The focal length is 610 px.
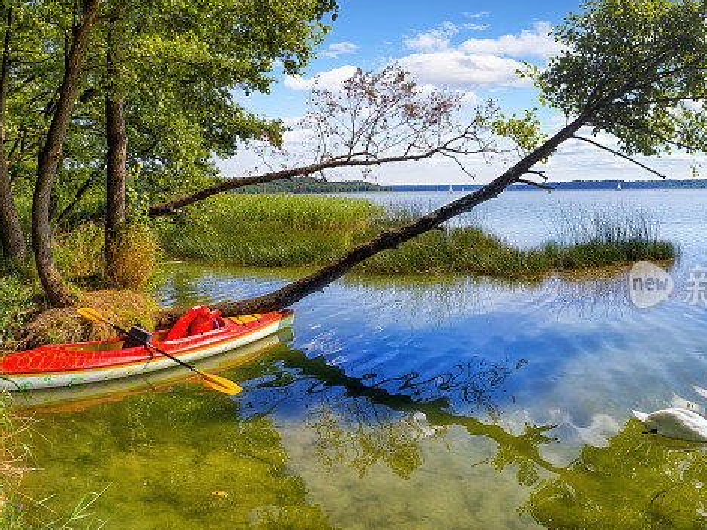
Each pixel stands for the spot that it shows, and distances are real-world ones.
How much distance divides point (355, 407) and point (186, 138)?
8.07 metres

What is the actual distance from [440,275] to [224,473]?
34.3 ft

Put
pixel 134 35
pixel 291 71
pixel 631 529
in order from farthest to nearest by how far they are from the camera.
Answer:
pixel 291 71
pixel 134 35
pixel 631 529

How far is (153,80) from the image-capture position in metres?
9.28

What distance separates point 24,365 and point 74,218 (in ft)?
28.8

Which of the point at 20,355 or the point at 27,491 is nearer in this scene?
the point at 27,491

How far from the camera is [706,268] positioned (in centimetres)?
1560

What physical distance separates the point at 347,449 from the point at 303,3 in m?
6.55

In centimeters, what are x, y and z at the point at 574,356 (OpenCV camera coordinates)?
(316, 132, 866)

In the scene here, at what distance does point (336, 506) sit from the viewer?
15.5 feet

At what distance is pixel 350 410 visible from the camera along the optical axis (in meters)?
6.84

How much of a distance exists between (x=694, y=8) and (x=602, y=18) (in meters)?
1.09

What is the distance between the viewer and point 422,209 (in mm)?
21435

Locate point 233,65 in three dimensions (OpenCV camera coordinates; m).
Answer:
(-1.90, -3.15, 9.78)

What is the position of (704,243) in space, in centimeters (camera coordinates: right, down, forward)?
(1226, -72, 2117)

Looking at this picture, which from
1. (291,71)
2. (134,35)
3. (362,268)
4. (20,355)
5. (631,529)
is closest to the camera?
(631,529)

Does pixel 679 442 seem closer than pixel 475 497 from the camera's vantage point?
No

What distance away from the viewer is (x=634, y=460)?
554 cm

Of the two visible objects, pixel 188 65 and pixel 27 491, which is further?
pixel 188 65

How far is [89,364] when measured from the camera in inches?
286

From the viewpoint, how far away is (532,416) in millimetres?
6622

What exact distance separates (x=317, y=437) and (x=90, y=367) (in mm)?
3052

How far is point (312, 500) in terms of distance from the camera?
4.80m
